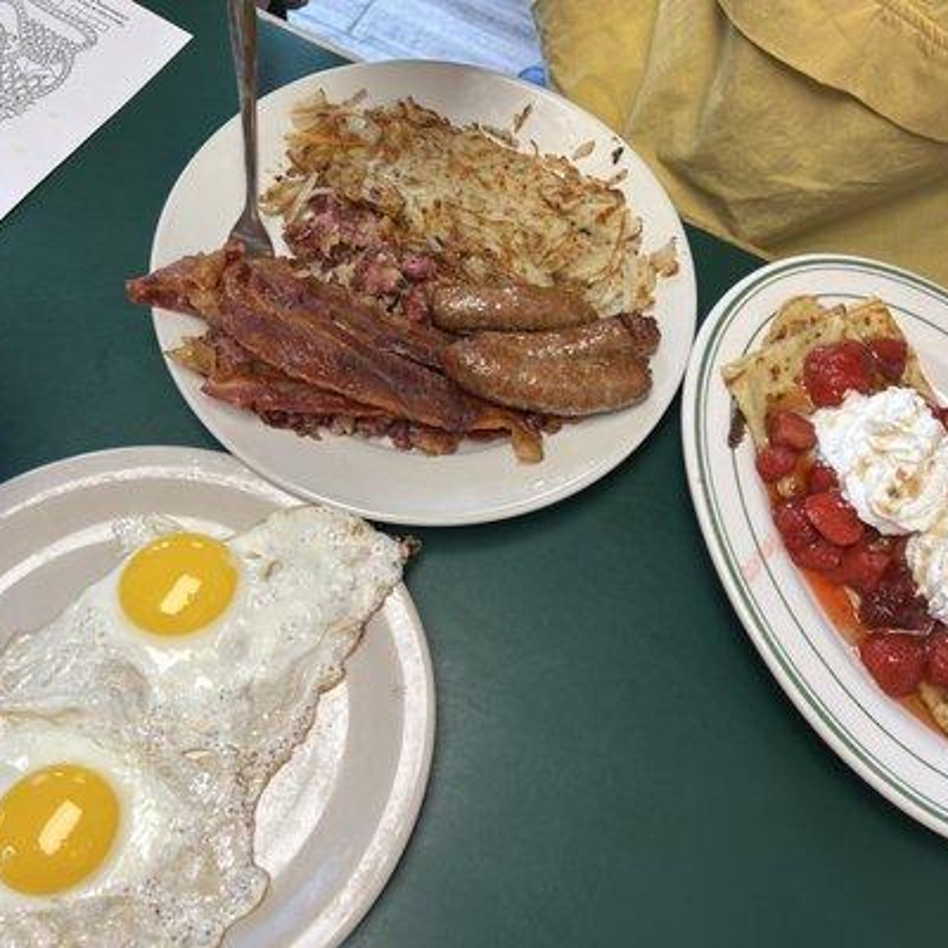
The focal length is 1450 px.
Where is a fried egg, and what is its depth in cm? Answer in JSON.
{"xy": [209, 631], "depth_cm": 61.4}
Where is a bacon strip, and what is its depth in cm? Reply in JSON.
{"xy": [323, 347], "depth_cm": 65.8}
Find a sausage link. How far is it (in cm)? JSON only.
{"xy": [546, 378], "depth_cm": 65.9}
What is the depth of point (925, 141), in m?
0.709
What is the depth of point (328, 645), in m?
0.620
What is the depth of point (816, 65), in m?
0.689
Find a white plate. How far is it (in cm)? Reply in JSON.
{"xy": [368, 460], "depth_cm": 65.0}
